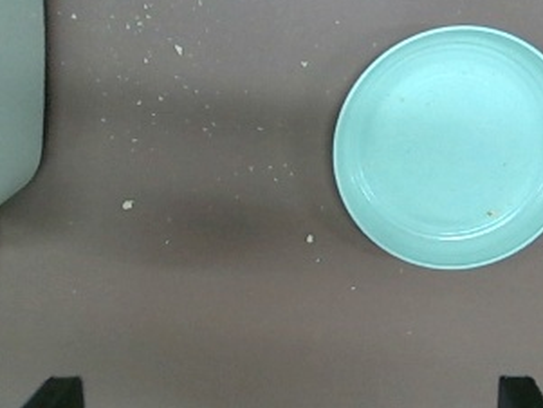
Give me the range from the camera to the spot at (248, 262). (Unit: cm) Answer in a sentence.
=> Seen from the camera, the spot at (248, 262) lies at a depth of 59.8 centimeters.
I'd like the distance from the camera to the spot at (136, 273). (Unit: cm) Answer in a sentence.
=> The spot at (136, 273) lies at roughly 60.4 centimeters from the camera.
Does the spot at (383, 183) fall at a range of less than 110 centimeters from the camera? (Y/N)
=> Y.
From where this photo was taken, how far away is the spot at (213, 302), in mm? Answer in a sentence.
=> From the lens, the spot at (213, 302) is about 611 millimeters away.
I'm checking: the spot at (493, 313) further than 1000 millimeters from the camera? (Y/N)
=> N.
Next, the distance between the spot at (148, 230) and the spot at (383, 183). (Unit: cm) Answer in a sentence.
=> The spot at (148, 230) and the spot at (383, 183) sit about 19.6 centimeters from each other.
